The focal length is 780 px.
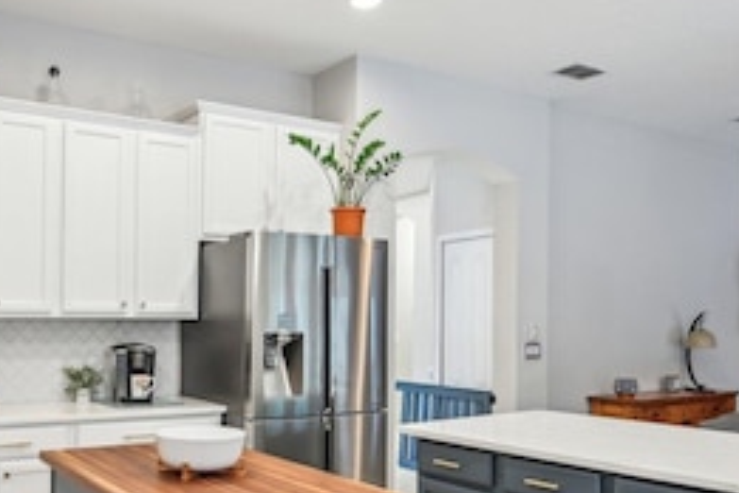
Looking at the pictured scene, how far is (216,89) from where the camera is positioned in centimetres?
487

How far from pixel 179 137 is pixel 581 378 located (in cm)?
388

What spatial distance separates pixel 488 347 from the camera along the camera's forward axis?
697 cm

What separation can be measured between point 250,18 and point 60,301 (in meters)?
1.84

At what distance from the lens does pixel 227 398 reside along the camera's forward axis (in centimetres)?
397

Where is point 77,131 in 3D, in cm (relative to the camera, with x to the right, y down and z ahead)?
(-149, -58, 383)

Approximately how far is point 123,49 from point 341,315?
1993 millimetres

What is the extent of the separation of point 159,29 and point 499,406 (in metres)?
3.54

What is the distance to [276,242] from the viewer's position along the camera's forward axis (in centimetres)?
402

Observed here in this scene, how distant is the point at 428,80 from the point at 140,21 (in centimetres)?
196

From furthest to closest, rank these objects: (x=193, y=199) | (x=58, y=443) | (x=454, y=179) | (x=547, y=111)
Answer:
(x=454, y=179) > (x=547, y=111) > (x=193, y=199) > (x=58, y=443)

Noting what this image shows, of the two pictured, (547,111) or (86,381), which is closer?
(86,381)

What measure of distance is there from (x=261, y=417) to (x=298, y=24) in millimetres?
2166

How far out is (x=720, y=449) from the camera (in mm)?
2945

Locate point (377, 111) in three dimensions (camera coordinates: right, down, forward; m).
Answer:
(0.01, -0.76, 4.73)

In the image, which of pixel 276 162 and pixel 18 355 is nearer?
pixel 18 355

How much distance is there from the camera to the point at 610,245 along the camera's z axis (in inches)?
267

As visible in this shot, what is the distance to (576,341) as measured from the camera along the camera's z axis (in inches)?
254

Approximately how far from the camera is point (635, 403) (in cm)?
619

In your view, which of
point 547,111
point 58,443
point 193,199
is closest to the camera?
point 58,443

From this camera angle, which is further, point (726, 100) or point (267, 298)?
point (726, 100)

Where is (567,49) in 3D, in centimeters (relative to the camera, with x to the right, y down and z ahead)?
(112, -114, 512)

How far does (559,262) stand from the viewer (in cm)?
638
